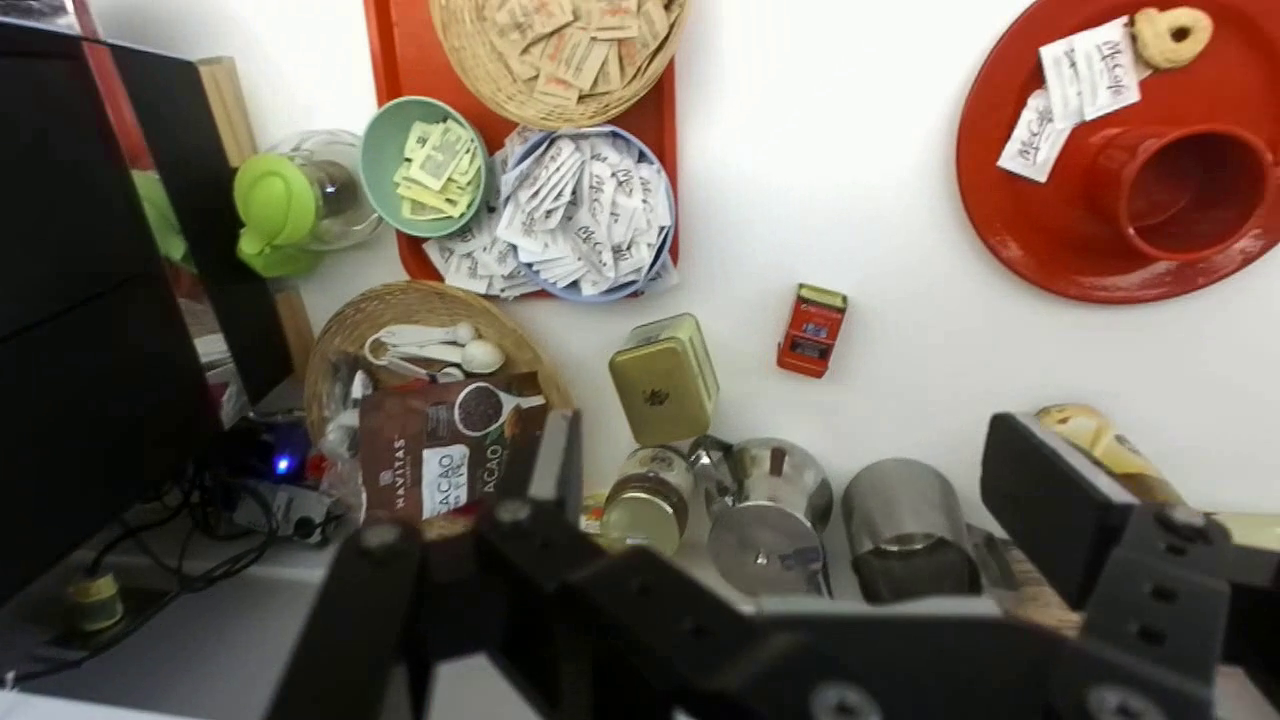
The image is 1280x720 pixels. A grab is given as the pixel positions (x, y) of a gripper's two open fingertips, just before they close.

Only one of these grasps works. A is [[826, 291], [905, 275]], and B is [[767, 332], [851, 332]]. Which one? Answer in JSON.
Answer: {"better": "B", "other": "finger_hits_object"}

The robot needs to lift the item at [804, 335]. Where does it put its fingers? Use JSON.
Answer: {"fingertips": [[776, 319], [845, 339]]}

